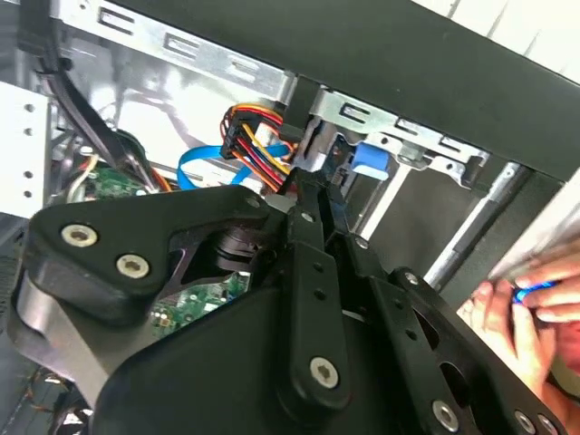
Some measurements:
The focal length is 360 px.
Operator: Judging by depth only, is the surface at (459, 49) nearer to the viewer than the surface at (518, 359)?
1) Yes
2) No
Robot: 1)
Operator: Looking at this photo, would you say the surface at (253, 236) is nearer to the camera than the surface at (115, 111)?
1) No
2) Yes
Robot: 2)
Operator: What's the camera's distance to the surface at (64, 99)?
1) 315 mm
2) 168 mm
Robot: 2)
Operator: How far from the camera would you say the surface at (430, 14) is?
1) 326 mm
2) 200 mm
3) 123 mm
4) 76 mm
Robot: 3)
